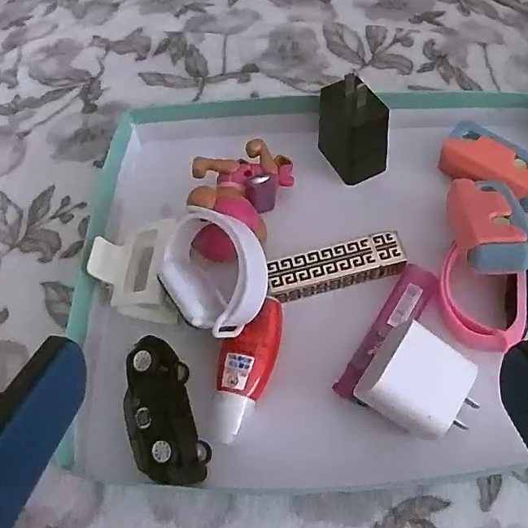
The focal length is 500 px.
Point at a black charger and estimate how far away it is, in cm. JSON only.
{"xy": [351, 130], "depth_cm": 27.4}
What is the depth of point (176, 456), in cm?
19.1
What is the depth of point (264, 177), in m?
0.28
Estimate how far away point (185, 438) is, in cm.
20.5
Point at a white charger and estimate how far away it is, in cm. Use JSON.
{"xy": [416, 386], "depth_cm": 20.0}
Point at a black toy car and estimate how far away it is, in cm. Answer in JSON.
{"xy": [160, 411], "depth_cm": 20.4}
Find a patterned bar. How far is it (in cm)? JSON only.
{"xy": [333, 272], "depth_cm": 25.2}
